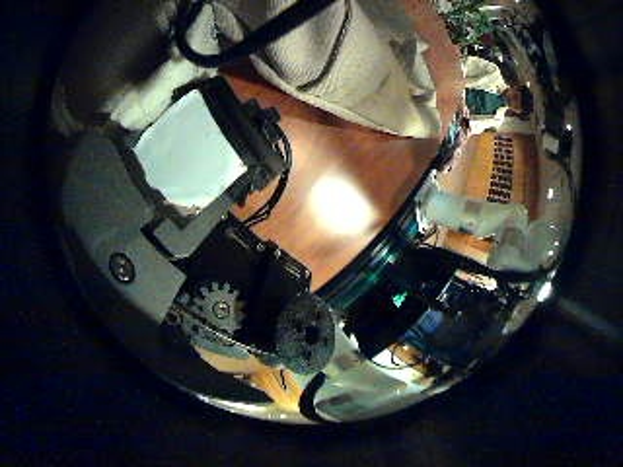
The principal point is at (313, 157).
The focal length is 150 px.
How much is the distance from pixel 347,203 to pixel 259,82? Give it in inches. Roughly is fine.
Close to 6 inches.
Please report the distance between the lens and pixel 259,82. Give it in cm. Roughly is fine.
Looks like 10 centimetres.
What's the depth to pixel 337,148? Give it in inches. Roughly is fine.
Maybe 6 inches.
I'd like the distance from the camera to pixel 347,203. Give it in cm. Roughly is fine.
Around 15 centimetres.
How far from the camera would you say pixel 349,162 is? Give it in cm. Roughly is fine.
Estimated at 15 centimetres.
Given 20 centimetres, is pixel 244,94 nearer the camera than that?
yep
